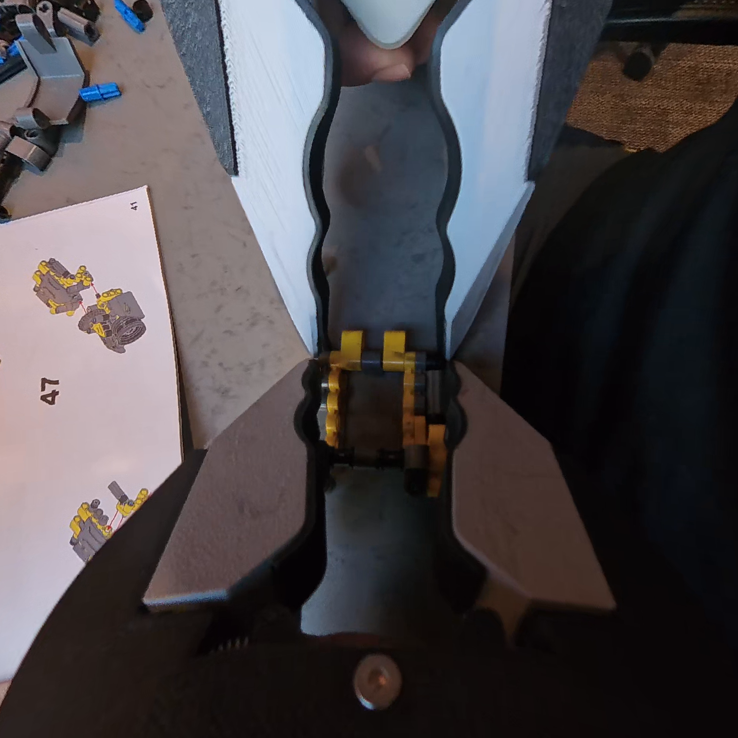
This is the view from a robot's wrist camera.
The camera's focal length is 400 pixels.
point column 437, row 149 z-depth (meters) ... 0.18
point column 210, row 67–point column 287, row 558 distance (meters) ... 0.11
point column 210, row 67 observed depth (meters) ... 0.10
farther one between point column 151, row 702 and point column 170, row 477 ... point column 170, row 477
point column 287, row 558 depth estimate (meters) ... 0.07
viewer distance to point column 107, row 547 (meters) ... 0.07
